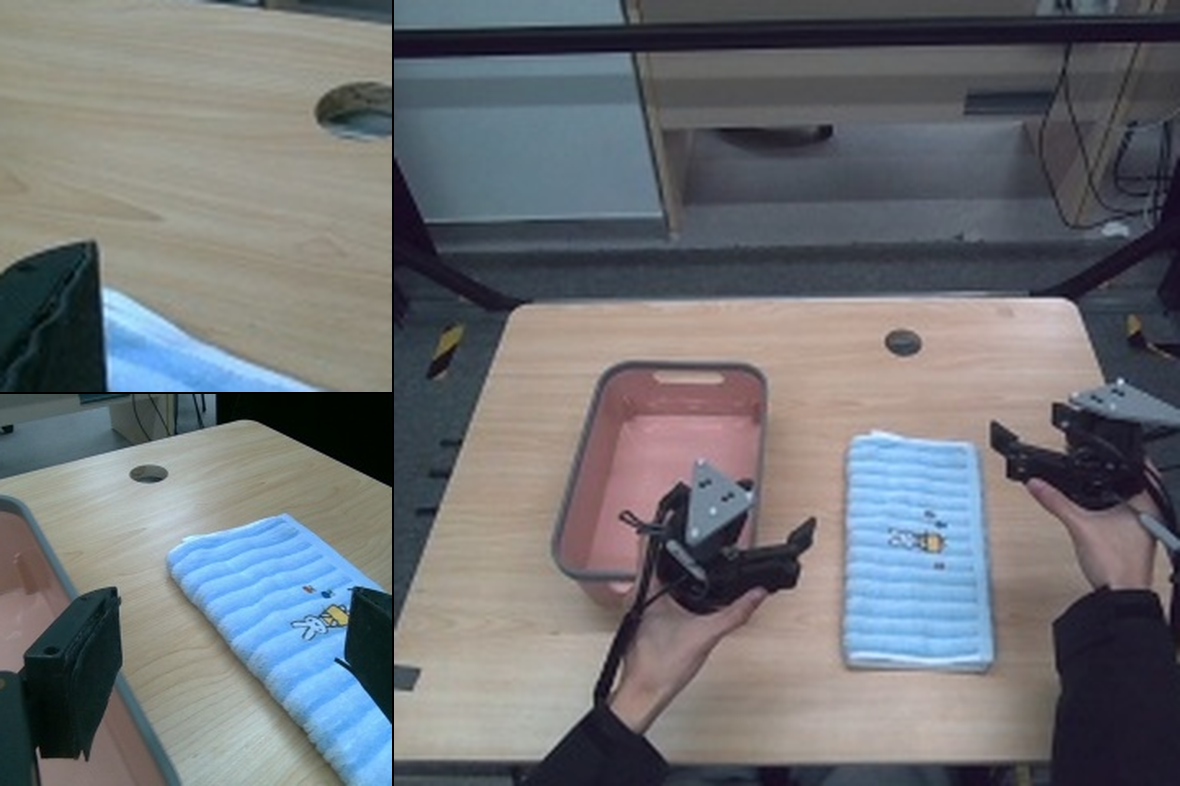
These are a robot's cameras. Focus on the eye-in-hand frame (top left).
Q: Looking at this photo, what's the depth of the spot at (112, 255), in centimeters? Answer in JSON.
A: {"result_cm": 33.4}
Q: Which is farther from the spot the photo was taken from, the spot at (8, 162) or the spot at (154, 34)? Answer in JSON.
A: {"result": "spot at (154, 34)"}
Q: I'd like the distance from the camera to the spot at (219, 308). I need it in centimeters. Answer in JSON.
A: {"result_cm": 30.1}
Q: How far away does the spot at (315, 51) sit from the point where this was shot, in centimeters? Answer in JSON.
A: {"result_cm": 43.2}
